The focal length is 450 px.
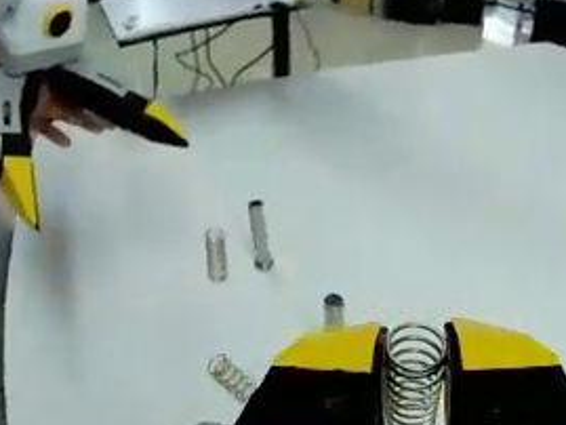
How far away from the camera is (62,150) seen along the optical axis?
558mm

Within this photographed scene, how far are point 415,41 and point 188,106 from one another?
4046 mm

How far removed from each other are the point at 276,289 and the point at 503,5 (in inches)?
232.27

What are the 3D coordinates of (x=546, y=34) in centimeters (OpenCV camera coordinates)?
(277.9, -187.9, 390.5)

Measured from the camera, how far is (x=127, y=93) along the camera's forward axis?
13.95 inches

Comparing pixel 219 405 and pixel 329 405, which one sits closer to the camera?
pixel 329 405

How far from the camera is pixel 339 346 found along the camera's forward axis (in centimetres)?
9.9

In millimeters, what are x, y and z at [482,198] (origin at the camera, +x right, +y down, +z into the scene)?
(200, -10, 419)

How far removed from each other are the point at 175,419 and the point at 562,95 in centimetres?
78.1

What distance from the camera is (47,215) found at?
432mm

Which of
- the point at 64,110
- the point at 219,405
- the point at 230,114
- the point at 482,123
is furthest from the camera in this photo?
the point at 230,114

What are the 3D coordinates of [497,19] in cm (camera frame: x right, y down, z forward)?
(262.8, -239.4, 473.2)

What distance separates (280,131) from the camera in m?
0.578

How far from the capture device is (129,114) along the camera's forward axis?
1.158 ft

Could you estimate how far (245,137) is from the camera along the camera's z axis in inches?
22.22

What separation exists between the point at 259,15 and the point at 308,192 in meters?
0.277

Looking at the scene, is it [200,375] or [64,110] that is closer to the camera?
[200,375]

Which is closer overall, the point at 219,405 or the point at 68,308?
the point at 219,405

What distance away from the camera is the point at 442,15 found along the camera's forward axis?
4.687 m

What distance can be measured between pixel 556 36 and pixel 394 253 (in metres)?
4.776

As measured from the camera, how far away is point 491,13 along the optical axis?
4813 millimetres

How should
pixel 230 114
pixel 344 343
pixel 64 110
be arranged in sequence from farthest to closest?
1. pixel 230 114
2. pixel 64 110
3. pixel 344 343

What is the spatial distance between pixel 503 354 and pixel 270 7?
56.8cm
